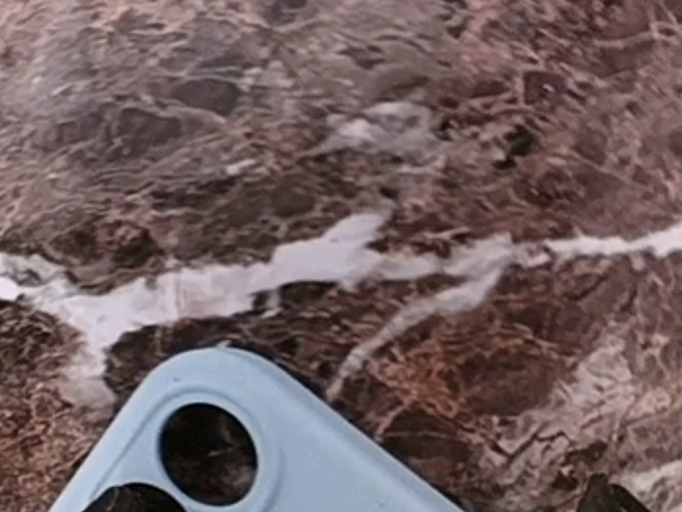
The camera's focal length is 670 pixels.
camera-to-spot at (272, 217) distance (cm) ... 11.0
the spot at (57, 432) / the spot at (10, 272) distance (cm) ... 3.0
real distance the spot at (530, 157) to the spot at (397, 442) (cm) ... 5.2
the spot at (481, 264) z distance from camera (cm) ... 10.8
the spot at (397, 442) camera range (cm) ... 11.0
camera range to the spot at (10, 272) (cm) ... 11.2
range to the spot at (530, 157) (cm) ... 10.7
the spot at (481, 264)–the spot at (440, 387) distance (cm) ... 2.1
